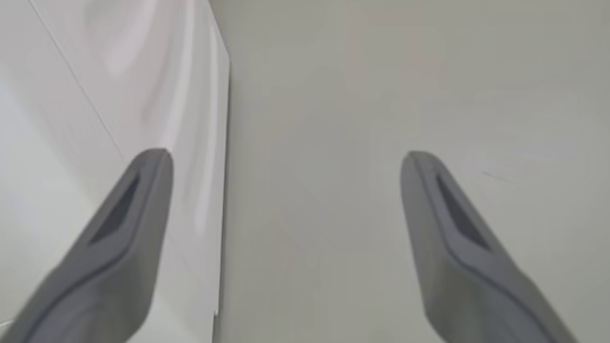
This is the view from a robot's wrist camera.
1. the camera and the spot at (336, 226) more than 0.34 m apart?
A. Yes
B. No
A.
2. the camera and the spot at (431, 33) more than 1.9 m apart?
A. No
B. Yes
A.
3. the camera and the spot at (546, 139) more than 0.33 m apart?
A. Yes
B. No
A.
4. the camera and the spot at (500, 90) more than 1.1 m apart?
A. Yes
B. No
B.
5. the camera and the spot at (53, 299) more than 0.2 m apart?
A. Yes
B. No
B.
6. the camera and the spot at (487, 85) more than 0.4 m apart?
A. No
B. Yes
B.
